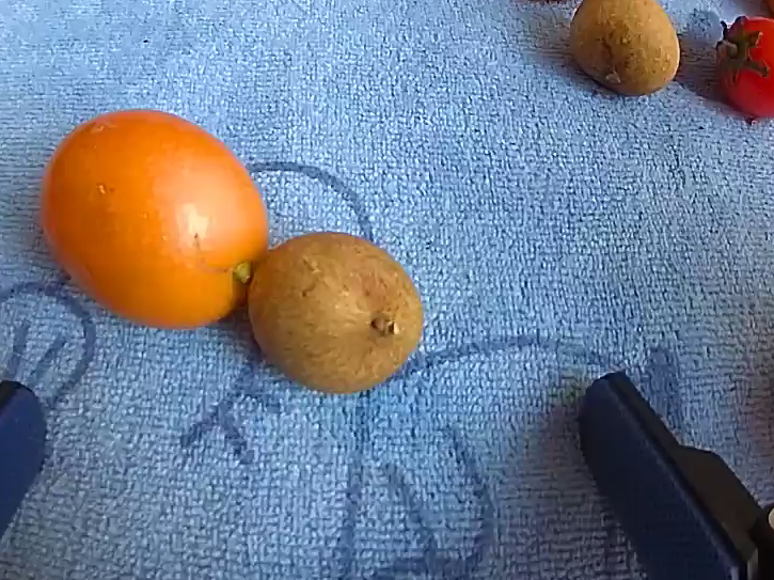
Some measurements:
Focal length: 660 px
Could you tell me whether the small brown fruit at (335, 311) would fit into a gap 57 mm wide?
Yep.
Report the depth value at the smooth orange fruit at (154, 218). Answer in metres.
Roughly 0.099 m.
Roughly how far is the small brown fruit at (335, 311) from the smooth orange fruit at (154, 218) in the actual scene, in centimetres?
Roughly 3.1 cm.
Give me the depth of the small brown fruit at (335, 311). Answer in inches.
Roughly 3.8 in.
